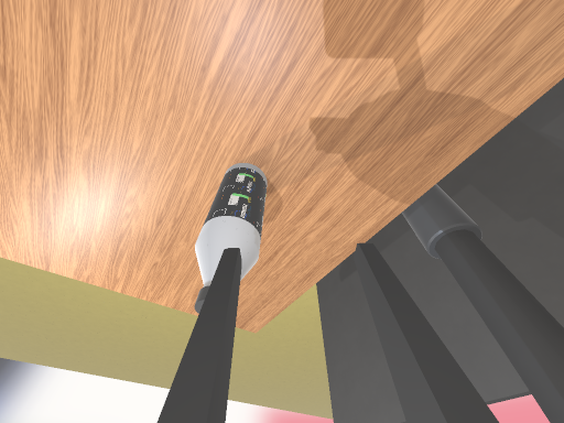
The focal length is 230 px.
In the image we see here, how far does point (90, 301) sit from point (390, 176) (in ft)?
9.104

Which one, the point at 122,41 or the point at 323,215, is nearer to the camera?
the point at 122,41

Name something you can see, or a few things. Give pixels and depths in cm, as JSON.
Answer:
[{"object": "bottle", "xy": [232, 223], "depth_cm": 23.4}]

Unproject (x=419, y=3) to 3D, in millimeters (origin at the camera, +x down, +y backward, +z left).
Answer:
(-208, -233, -138)

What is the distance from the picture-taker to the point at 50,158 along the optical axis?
339 mm

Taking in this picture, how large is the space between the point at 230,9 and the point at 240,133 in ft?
0.418

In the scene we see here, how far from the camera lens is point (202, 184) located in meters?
0.364

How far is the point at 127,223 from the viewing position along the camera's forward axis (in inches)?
16.29

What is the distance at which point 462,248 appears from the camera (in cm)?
36.5

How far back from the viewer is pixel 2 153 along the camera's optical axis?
0.335 meters

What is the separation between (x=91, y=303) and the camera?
2.167 meters

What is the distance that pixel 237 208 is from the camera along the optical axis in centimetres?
25.3

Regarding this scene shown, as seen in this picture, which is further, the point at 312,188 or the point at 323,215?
the point at 323,215

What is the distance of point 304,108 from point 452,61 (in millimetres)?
171

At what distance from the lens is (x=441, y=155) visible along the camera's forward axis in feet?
1.087

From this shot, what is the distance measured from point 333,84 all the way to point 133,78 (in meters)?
0.237

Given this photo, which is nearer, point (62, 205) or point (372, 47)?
point (372, 47)

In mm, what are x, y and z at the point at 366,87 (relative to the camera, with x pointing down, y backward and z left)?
(-149, -279, -101)
